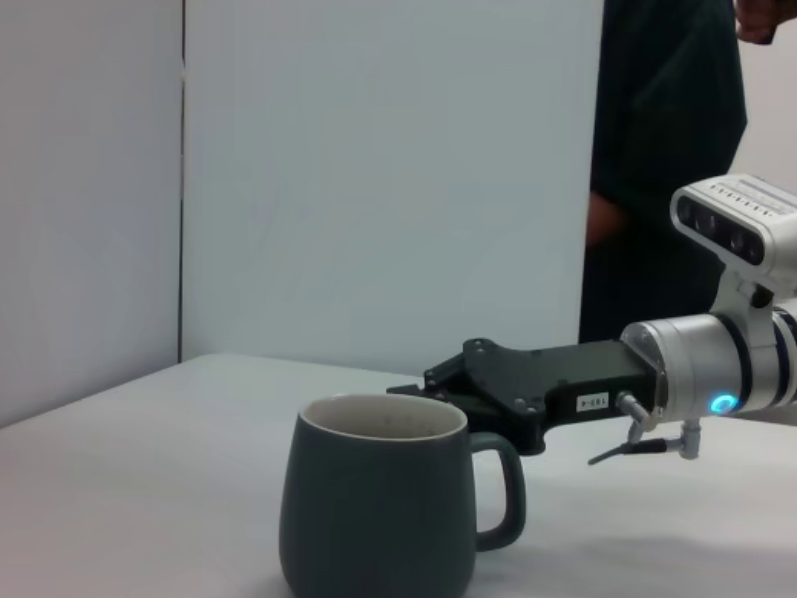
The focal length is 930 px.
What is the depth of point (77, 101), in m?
0.774
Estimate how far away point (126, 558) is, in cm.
48.8
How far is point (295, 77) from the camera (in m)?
0.930
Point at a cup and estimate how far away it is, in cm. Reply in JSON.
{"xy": [382, 542], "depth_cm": 41.3}
